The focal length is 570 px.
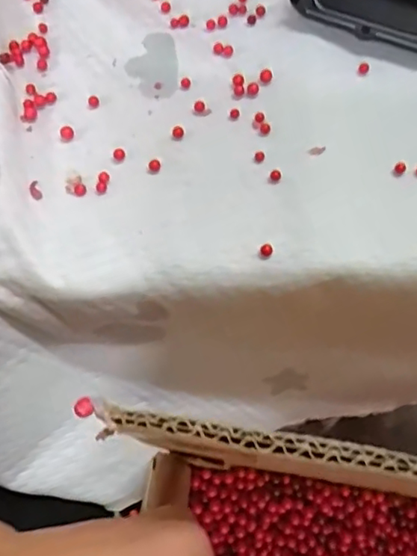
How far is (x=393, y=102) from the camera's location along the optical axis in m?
0.36

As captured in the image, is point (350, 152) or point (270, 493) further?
point (270, 493)

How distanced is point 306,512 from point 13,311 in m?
0.23

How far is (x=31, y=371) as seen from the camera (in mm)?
392

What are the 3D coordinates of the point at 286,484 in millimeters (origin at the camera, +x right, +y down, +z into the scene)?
(53, 140, 388)

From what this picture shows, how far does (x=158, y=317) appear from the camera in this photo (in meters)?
0.35

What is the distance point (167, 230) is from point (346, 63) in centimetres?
17.1

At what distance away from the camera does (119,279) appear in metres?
0.33

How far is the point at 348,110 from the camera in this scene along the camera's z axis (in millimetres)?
363

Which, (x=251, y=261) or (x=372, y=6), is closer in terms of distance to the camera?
(x=251, y=261)

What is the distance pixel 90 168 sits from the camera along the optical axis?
36.0cm

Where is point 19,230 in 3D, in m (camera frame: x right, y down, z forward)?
(-0.111, -0.028, 0.340)

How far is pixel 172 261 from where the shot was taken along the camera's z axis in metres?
0.33

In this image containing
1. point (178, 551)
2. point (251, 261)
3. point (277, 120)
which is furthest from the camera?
point (277, 120)

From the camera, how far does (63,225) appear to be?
34.8 cm

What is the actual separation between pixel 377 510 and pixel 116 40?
0.37 m

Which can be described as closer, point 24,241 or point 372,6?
point 24,241

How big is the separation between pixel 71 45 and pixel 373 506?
0.38 metres

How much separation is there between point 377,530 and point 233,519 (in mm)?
95

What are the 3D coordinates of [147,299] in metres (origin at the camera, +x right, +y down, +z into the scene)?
(-0.036, 0.013, 0.341)

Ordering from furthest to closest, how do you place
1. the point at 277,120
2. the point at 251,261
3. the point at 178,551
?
the point at 277,120 → the point at 251,261 → the point at 178,551

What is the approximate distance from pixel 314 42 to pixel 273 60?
0.03m

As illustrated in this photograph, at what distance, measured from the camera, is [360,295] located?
34.0 cm
